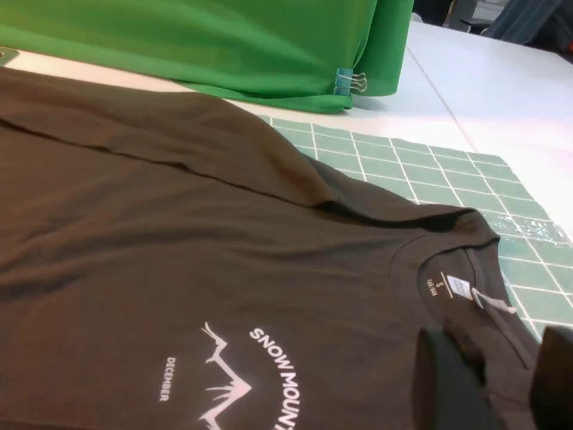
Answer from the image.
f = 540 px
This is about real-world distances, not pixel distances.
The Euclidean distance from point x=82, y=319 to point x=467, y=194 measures 40.6 centimetres.
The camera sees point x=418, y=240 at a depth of 46.0 centimetres.
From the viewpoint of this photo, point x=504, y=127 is 79.0 centimetres away.
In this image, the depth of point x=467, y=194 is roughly 56.7 centimetres.
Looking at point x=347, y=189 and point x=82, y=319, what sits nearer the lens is point x=82, y=319.
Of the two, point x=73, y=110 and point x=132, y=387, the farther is point x=73, y=110.
